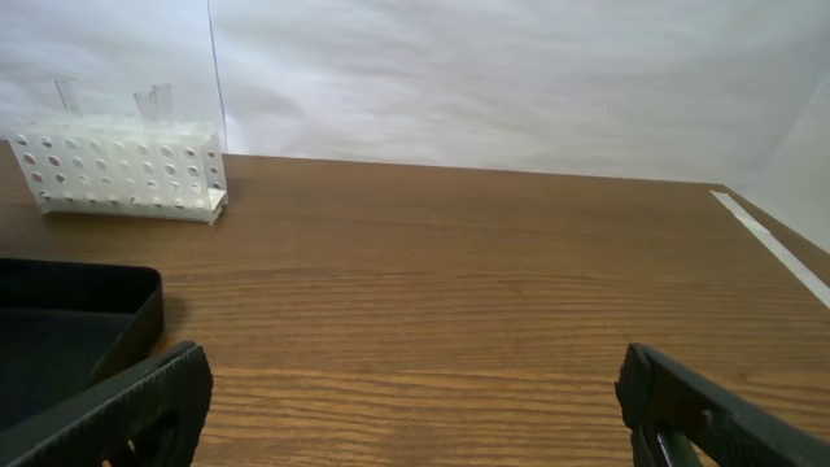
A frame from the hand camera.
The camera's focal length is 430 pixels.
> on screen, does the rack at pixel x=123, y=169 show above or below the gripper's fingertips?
above
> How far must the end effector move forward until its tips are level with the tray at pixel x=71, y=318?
181 mm
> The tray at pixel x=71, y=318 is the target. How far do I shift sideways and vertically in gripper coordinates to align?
270 mm left and 138 mm down
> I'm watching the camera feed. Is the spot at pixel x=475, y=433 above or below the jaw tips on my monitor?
below
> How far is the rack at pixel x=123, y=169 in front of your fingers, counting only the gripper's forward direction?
322 mm
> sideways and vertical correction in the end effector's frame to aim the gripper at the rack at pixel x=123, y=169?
293 mm left and 65 mm down
